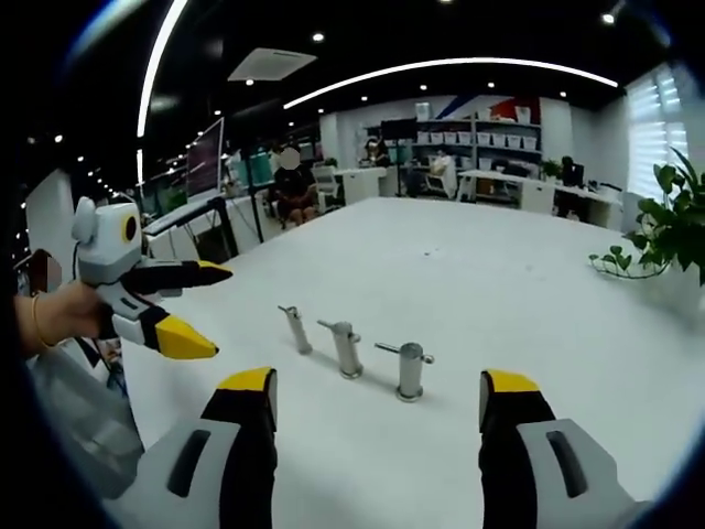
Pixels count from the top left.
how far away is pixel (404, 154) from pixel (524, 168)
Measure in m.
around 2.32 meters
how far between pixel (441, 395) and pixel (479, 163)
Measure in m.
around 5.53 meters
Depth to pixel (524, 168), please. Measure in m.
around 2.97 meters
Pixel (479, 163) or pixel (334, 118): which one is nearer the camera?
pixel (479, 163)
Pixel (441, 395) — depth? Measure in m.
around 0.20 meters
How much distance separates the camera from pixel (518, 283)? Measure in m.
around 0.35 meters
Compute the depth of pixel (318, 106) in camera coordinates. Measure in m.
around 5.26 meters
